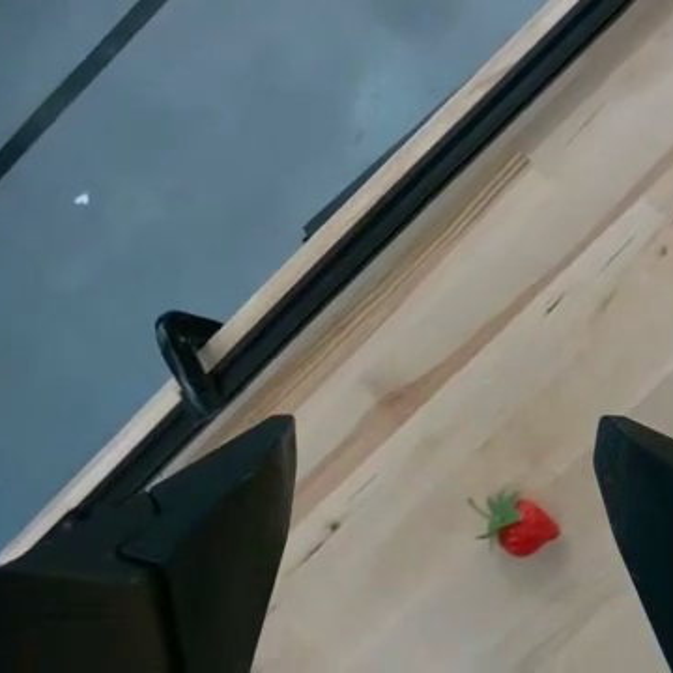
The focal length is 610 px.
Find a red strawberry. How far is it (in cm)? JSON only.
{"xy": [522, 526], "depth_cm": 34.2}
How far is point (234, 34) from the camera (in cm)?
148.3
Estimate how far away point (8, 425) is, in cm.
149.0
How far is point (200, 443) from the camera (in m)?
0.418
